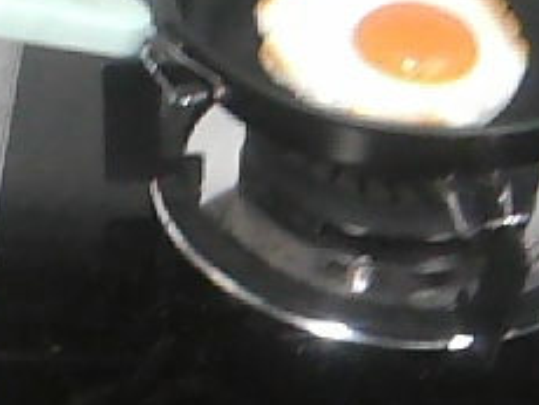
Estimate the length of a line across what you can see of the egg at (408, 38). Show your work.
Real span ≈ 9.2 cm
Edges: (256, 6), (527, 63)
Span in pixels = √((527 - 256)² + (63 - 6)²) = 277 px
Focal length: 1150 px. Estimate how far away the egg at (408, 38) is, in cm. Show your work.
Distance from the camera = focal length × real span / span in pixels = 1150 × 9.2 / 277 = 38.2 cm
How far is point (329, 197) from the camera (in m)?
0.396
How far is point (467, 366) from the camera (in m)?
0.382
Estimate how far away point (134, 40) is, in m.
0.337
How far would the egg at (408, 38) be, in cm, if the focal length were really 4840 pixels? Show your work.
Distance from the camera = focal length × real span / span in pixels = 4840 × 9.2 / 277 = 160.8 cm
